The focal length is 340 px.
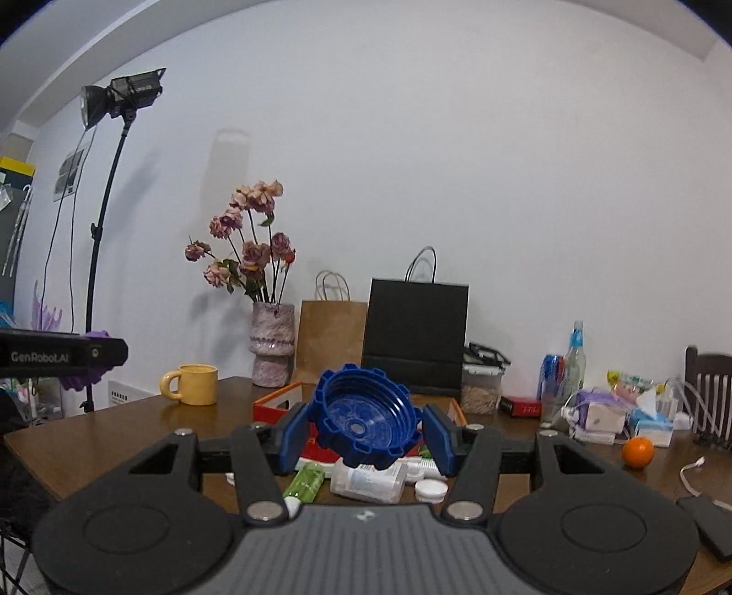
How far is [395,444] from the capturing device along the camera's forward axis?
0.133 metres

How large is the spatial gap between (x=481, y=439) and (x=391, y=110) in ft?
3.821

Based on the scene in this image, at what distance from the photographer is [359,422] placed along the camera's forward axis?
0.462 ft

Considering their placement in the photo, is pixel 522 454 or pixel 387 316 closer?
pixel 522 454

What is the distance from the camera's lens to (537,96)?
2.819ft

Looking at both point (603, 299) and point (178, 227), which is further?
point (178, 227)

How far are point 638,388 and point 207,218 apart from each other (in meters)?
1.533

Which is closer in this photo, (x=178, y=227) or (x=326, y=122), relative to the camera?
(x=326, y=122)

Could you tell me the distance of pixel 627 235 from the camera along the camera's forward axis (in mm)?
811

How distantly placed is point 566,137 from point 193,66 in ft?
5.610

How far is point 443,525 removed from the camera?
0.172 feet

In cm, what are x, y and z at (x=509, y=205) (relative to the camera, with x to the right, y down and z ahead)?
(42.0, -37.1, 89.6)

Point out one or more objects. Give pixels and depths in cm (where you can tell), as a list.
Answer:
- small white cap (431, 490): 37.8 cm
- chair (709, 394)
- blue toothed lid (366, 419): 14.3 cm
- green bottle (305, 481): 36.8 cm
- white pill bottle (371, 481): 36.2 cm

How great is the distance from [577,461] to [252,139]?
1.336 meters

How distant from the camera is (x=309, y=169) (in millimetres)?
1023

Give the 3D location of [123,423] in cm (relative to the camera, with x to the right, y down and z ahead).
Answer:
(-43.5, 16.5, 47.9)

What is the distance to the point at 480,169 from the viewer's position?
0.911 m

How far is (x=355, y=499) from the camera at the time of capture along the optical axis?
1.222 feet
